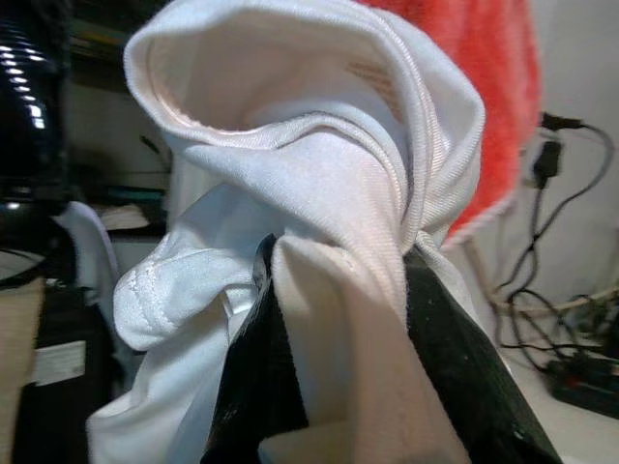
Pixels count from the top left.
the surface at x=416, y=299 depth - 6.4 cm
closest between the surface at x=150, y=42 and the surface at x=201, y=304 - the surface at x=150, y=42
the surface at x=201, y=304 distance from the surface at x=150, y=42 - 6.6 cm
the surface at x=218, y=297 z-depth - 11.0 cm
measured depth of the surface at x=416, y=292 - 6.5 cm
the surface at x=416, y=292 distance from the surface at x=416, y=299 - 0.1 cm
